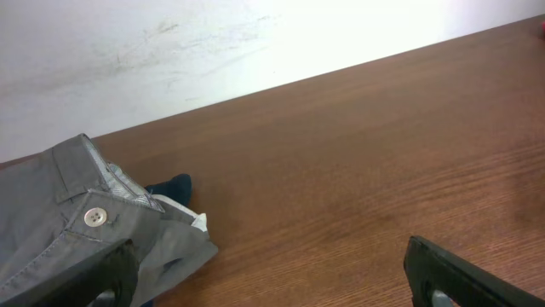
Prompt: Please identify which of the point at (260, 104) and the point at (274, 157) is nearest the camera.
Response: the point at (274, 157)

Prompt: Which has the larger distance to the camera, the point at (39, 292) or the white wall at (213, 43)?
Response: the white wall at (213, 43)

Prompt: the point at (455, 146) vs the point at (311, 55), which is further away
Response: the point at (311, 55)

